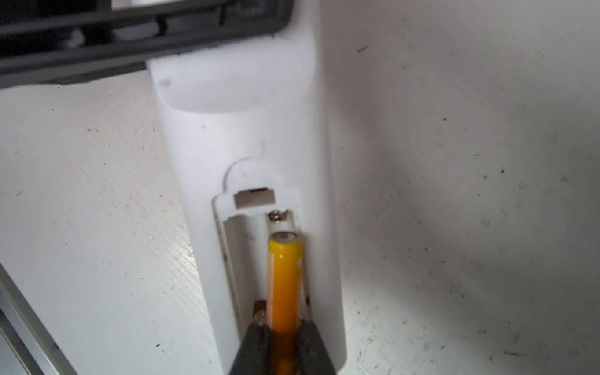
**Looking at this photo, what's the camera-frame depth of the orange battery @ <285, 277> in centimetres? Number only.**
9

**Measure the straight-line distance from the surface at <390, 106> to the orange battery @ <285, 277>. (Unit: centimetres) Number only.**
14

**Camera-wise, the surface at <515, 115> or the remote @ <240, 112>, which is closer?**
remote @ <240, 112>

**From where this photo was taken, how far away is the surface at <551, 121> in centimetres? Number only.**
18

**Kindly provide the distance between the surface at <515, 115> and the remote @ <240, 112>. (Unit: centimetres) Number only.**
18

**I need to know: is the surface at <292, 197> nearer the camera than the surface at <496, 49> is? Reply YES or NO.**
YES.

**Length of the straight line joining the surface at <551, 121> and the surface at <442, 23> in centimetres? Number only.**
8

